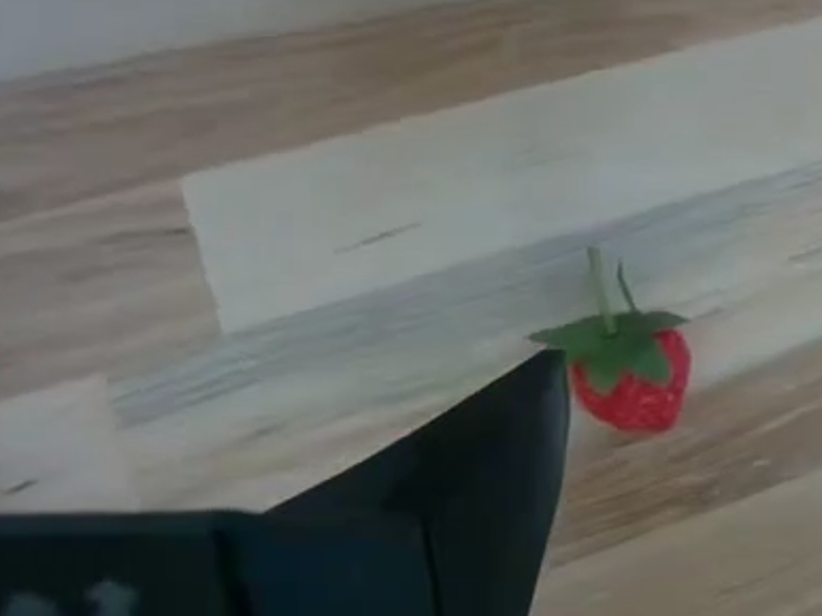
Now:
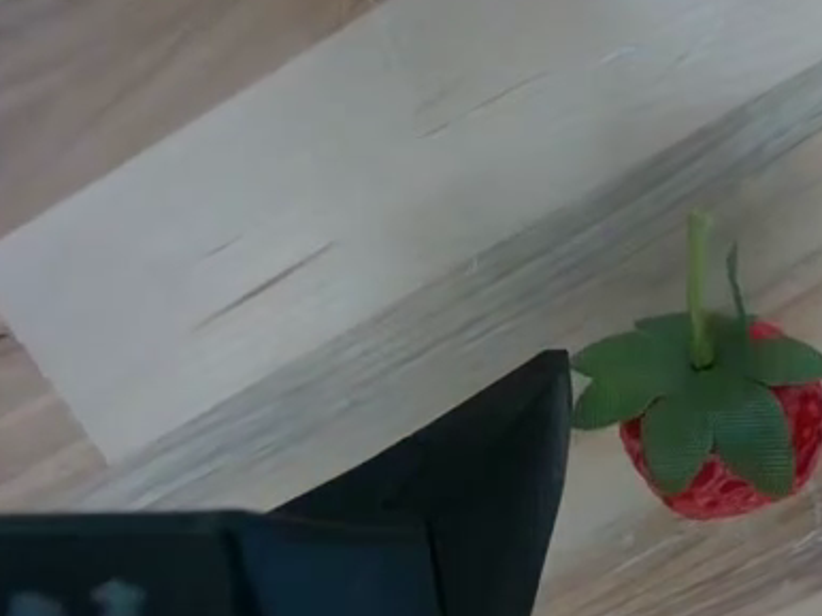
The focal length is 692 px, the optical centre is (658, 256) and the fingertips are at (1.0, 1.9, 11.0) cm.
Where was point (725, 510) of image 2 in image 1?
[635, 422]
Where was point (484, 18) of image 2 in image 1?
[562, 116]
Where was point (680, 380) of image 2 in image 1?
[601, 344]
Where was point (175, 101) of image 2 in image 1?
[358, 116]
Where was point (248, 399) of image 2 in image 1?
[343, 307]
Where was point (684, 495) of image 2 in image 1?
[611, 398]
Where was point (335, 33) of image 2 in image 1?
[471, 102]
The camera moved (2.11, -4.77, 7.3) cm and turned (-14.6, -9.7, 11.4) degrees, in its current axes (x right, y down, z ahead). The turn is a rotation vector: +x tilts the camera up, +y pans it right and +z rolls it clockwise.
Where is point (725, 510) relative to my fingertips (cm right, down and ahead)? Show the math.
In image 1: (635, 422)
Lens distortion: small
Without the rotation = (635, 422) rotated by (14.6, 9.7, -11.4) degrees = (767, 234)
Shift in y = 234 - 510 = -276 px
Pixels from centre = 234 - 256 = -22 px
Depth = (focal length × move down - pixels from centre × move ahead) / shift = (692 × (-4.77) - (-22) × 7.3) / (-276) = (-3300.84 - (-160.6)) / (-276) = -3140.24 / (-276) = 11.4 cm
Right of the camera = (x - centre x) × depth / focal length = (725 - 658) × 11.4 / 692 = 1.1 cm
Down from the camera = (y - centre y) × depth / focal length = (510 - 256) × 11.4 / 692 = 4.2 cm
From the fingertips = (right, down, depth) - fingertips = (1.1, 4.2, 11.4) - (1.0, 1.9, 11.0) = (0.1, 2.3, 0.4) cm
If I closed now, would that point be between the fingertips? no
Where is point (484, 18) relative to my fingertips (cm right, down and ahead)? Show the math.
In image 1: (562, 116)
Lens distortion: small
Without the rotation = (562, 116) rotated by (14.6, 9.7, -11.4) degrees = (630, -66)
Shift in x = 630 - 484 = 146 px
Pixels from centre = 630 - 658 = -28 px
Depth = (focal length × move right - pixels from centre × move ahead) / shift = (692 × 2.11 - (-28) × 7.3) / 146 = (1460.12 - (-204.4)) / 146 = 1664.52 / 146 = 11.4 cm
Right of the camera = (x - centre x) × depth / focal length = (484 - 658) × 11.4 / 692 = -2.9 cm
Down from the camera = (y - centre y) × depth / focal length = (18 - 256) × 11.4 / 692 = -3.9 cm
From the fingertips = (right, down, depth) - fingertips = (-2.9, -3.9, 11.4) - (1.0, 1.9, 11.0) = (-3.9, -5.8, 0.4) cm
If I closed now, would that point be between the fingertips? no
